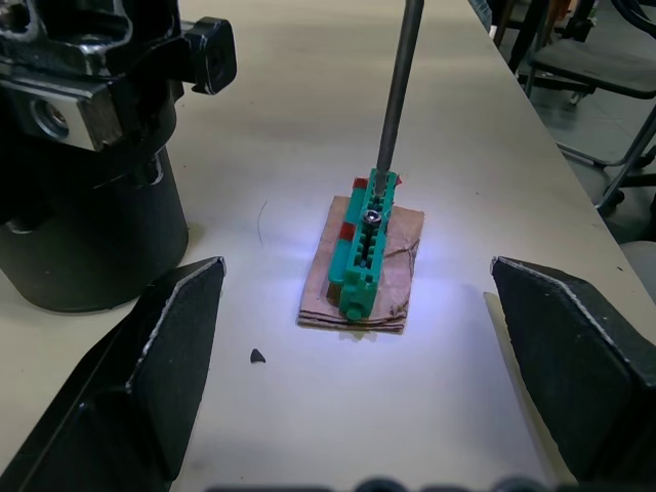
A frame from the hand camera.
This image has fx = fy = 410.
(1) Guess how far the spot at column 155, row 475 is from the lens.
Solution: 6.5 cm.
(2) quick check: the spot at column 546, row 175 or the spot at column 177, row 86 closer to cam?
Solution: The spot at column 177, row 86.
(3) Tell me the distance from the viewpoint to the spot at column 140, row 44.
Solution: 6.4 cm.
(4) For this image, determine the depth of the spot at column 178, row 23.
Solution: 7.0 cm.
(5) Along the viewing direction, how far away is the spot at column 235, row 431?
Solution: 8.4 cm.
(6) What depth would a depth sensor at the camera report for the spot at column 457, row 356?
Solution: 10.0 cm.
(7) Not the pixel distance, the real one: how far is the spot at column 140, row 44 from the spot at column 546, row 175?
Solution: 15.1 cm.
